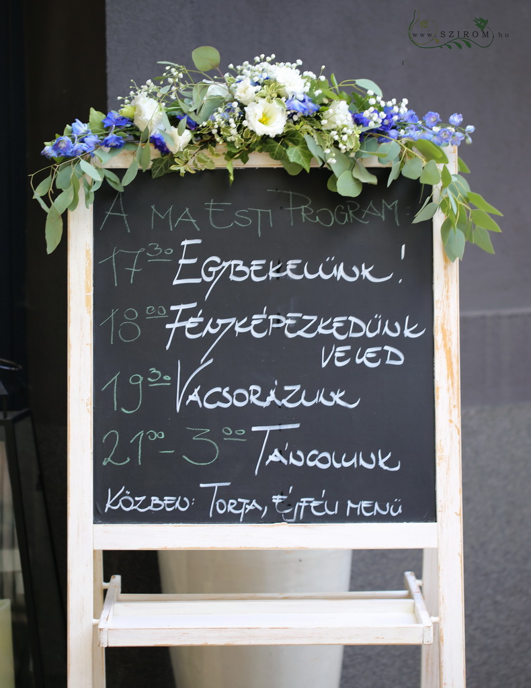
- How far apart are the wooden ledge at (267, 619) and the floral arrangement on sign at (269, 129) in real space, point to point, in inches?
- 26.6 inches.
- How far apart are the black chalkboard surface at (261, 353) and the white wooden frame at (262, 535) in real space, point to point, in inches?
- 10.1 inches.
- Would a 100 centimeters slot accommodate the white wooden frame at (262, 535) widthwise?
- Yep.
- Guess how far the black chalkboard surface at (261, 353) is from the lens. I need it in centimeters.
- 117.6 centimeters.
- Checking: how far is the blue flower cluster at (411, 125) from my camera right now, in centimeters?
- 114.6 centimeters.
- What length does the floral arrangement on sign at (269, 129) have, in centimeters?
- 58.3 centimeters.
